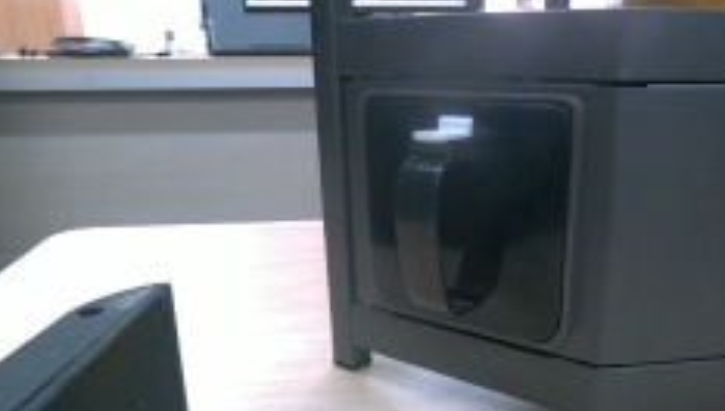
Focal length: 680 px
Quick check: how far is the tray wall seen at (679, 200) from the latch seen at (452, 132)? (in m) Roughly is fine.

approximately 0.09 m

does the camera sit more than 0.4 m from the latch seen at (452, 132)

nope

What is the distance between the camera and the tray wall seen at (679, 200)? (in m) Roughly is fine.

approximately 0.24 m

